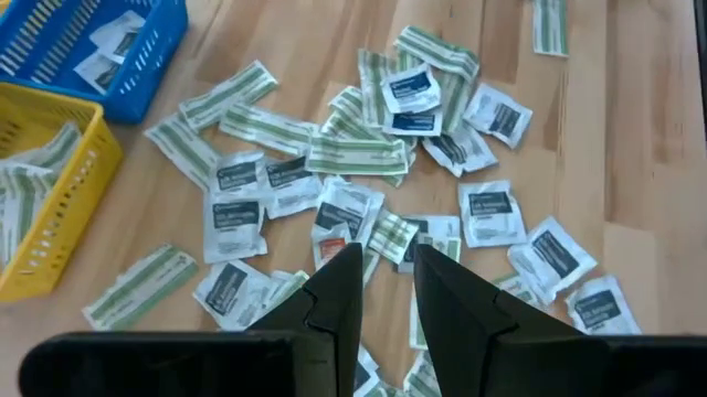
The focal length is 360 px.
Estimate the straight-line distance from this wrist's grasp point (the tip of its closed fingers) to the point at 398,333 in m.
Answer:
0.179

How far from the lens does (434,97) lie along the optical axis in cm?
32.0

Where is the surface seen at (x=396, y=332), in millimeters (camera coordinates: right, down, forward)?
(30, 99, 268)

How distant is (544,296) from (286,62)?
0.307 m

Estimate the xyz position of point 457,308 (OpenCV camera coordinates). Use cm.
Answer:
(2.0, 2.1, 7.1)

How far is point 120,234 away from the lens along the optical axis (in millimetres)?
286

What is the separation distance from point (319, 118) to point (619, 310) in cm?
29.3

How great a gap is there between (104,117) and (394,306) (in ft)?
0.927

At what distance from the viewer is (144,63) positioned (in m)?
0.296

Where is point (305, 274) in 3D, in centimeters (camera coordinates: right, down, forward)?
(-3.9, 5.6, 27.6)

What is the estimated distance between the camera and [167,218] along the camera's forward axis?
0.956 feet

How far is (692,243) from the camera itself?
0.299 metres

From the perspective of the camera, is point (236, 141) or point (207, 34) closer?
point (236, 141)

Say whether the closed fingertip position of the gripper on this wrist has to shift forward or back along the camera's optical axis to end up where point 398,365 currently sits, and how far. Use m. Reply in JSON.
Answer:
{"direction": "forward", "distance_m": 0.151}

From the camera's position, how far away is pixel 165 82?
0.334 meters

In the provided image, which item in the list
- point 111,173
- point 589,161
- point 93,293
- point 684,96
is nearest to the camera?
point 93,293

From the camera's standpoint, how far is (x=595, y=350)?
0.119 feet

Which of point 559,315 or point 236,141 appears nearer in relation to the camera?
point 559,315

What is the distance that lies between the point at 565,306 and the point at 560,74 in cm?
22.4

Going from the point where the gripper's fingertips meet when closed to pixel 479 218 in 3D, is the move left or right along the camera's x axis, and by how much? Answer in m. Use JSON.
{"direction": "right", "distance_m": 0.093}

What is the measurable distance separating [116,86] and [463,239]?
0.968 feet

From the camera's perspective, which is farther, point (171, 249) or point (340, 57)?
point (340, 57)

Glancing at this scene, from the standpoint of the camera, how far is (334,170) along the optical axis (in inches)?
12.13

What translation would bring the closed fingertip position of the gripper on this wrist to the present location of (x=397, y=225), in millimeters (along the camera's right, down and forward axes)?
(23, 1, 182)

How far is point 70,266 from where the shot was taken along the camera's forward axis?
0.276 meters

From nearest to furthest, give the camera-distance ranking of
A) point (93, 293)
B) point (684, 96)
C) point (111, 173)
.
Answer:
point (93, 293)
point (111, 173)
point (684, 96)

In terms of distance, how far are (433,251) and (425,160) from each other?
228 mm
